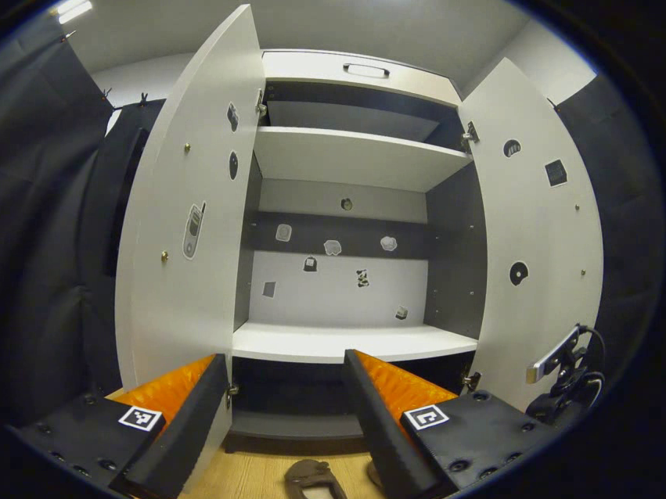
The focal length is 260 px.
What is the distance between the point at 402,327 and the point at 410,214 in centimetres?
36.3

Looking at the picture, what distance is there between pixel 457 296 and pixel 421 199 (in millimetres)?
348

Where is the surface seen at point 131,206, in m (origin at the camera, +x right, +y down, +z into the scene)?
(-0.118, -0.029, 0.111)

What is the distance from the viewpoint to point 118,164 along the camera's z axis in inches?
26.50

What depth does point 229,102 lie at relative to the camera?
0.775 feet

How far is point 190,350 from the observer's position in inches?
7.39

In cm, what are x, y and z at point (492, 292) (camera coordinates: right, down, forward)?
(31.7, 9.5, 40.9)

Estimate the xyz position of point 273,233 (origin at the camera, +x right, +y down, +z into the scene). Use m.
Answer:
(-0.158, -0.049, 0.651)

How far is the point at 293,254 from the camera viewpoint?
66.0 centimetres

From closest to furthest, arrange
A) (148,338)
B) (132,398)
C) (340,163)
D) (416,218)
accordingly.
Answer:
(132,398) → (148,338) → (340,163) → (416,218)

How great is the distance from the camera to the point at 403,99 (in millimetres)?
491

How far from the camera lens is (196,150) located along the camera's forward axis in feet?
0.58

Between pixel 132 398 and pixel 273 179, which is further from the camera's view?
pixel 273 179

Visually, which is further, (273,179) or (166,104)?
(273,179)

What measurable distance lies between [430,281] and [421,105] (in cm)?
53.6

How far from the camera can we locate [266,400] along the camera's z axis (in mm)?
460

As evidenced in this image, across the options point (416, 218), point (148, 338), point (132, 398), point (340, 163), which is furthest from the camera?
point (416, 218)

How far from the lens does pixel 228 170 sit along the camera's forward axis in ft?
0.90

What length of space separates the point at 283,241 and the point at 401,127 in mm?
501

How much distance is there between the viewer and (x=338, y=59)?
45.5 cm

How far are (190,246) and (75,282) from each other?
82.8 centimetres

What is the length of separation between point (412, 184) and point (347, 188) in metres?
0.19
